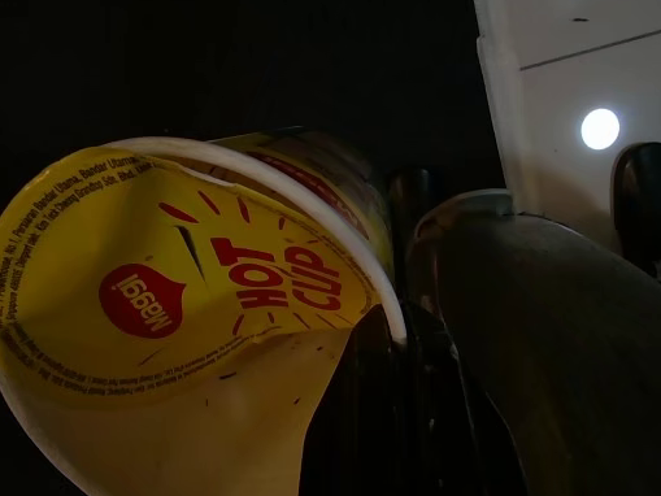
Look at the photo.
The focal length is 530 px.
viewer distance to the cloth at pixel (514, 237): No cloth in this image.
